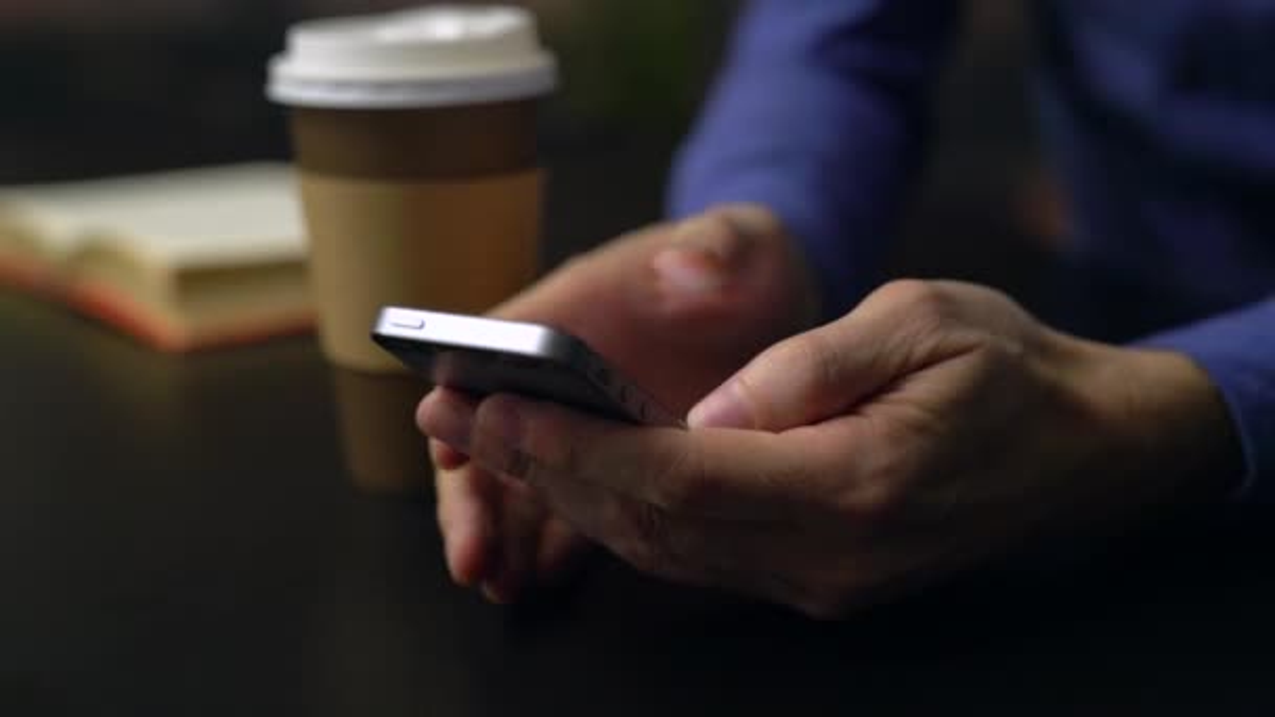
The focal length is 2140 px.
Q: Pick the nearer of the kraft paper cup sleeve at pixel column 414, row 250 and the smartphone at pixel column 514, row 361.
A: the smartphone
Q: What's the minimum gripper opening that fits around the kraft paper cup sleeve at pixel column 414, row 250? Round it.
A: ~8 cm
